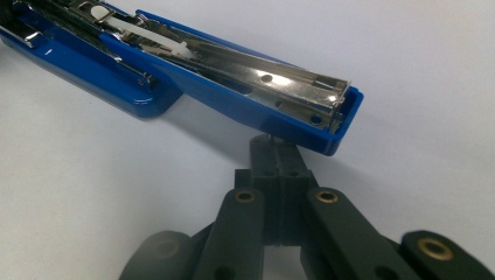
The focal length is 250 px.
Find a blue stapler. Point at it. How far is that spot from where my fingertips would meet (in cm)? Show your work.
Where the fingertips would meet: pixel (267, 154), depth ≈ 11.2 cm
Blue stapler: pixel (153, 61), depth ≈ 10.7 cm
Ahead = object depth − fingertip depth = 10.7 − 11.2 = -0.5 cm
Right of the fingertips ≈ -4.8 cm
Down from the fingertips ≈ -4.0 cm
Total distance = √(ahead² + right² + down²) = √((-0.5)² + (-4.8)² + (-4.0)²) = 6.3 cm
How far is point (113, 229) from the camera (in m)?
0.101
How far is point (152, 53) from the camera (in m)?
0.109
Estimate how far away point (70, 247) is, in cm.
9.7
